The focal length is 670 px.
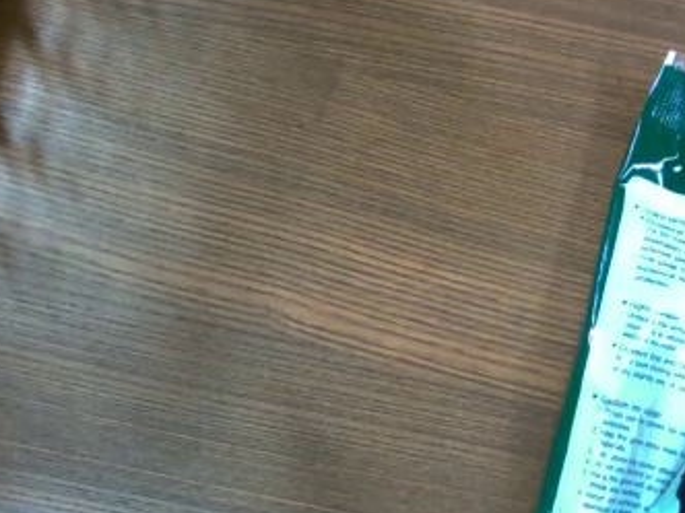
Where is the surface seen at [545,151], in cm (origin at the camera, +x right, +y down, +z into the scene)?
(7.5, -3.9, 24.8)

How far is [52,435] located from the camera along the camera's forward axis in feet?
0.764

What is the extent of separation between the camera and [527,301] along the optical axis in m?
0.243

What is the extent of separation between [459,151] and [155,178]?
0.111 m

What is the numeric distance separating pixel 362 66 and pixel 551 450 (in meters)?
0.155

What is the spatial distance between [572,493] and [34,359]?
7.51 inches

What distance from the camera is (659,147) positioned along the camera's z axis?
241mm

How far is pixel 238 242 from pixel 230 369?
0.150 ft

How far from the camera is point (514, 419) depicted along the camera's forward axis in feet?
0.784

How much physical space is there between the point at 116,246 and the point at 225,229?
0.130 feet

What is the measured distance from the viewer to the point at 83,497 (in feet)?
0.760

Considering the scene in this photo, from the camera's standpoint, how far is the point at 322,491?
0.770 ft

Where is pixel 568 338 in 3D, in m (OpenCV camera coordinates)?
(0.081, 0.030, 0.242)

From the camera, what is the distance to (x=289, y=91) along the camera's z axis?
246 millimetres

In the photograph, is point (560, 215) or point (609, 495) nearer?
point (609, 495)

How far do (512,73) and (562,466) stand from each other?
141 mm

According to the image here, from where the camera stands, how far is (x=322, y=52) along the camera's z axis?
0.248 meters

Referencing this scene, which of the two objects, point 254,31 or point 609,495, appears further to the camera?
point 254,31

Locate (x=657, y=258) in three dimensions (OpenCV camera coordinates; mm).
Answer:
(109, 1, 233)

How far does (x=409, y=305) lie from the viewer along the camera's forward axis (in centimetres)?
24.1

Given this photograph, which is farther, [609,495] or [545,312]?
[545,312]
